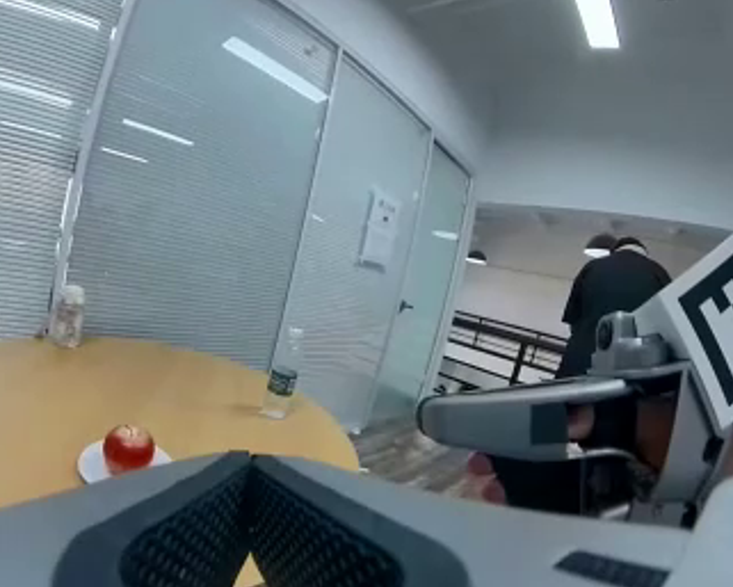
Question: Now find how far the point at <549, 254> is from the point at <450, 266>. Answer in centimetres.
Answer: 220.0cm

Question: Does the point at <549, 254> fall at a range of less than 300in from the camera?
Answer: yes

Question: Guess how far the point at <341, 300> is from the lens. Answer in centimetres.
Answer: 210.5cm

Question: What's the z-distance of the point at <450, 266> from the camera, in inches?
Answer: 135.4in

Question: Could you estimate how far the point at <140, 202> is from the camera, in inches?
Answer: 40.9in

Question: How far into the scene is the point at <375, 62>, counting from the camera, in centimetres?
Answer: 205.3cm

